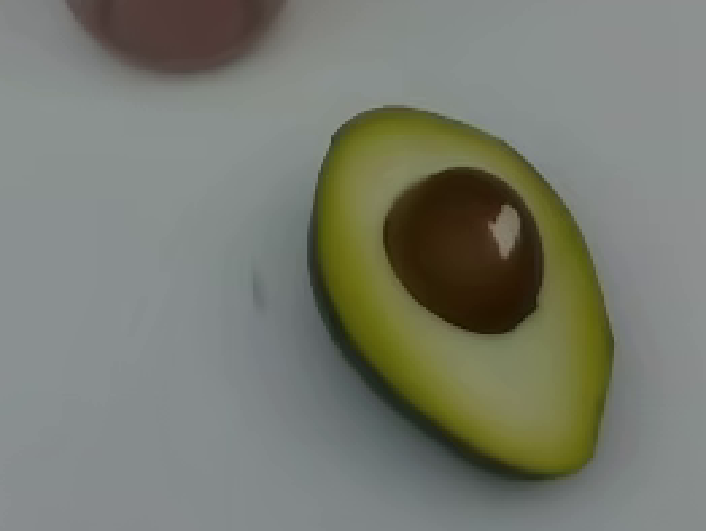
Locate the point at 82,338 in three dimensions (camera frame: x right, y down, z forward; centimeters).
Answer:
(-6.6, 1.8, 39.8)

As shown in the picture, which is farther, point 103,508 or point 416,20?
point 416,20

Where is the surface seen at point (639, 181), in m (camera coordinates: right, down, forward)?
(0.075, -0.022, 0.436)

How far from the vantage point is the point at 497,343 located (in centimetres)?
36.7

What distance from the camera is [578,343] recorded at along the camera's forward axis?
1.223ft

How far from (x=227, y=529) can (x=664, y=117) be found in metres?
0.166

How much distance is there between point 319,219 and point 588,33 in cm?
12.2

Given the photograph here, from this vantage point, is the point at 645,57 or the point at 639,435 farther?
the point at 645,57

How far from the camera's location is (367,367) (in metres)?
0.368

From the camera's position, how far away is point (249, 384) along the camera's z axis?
1.299 feet

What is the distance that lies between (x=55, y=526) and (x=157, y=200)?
91mm

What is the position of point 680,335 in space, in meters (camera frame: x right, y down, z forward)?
(0.079, 0.017, 0.413)

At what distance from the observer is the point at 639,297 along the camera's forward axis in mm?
418

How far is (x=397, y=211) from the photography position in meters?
0.376

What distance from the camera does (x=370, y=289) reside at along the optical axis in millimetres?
368

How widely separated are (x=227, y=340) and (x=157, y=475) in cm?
3.9

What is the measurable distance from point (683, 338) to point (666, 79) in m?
0.080

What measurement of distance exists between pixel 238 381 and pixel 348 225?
0.163 ft

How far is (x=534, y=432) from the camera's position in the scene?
36.3 centimetres

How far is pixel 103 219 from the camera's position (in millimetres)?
417
